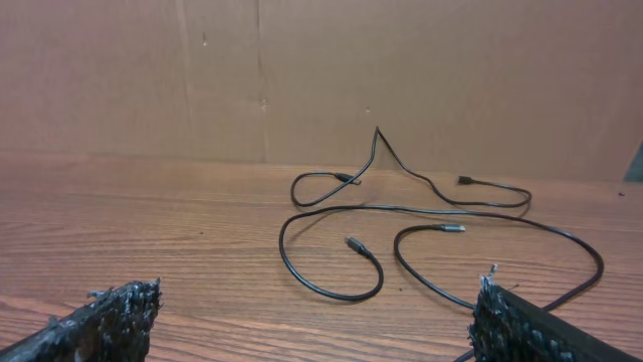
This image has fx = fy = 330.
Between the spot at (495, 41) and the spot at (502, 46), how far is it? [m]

Roughly 0.014 meters

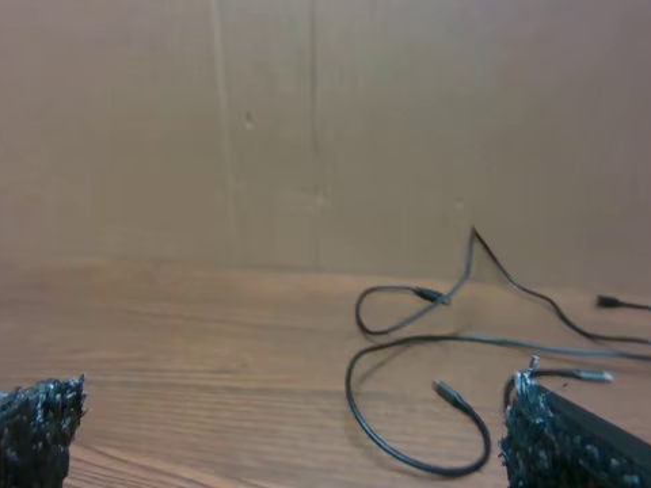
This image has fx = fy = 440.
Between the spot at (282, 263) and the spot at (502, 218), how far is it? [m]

Roughly 0.319 meters

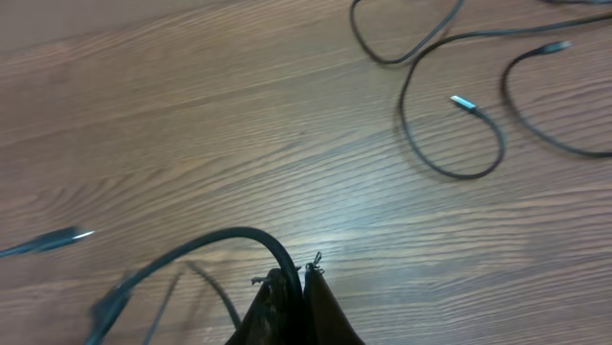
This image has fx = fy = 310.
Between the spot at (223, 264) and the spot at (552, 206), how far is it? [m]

Roughly 0.378 meters

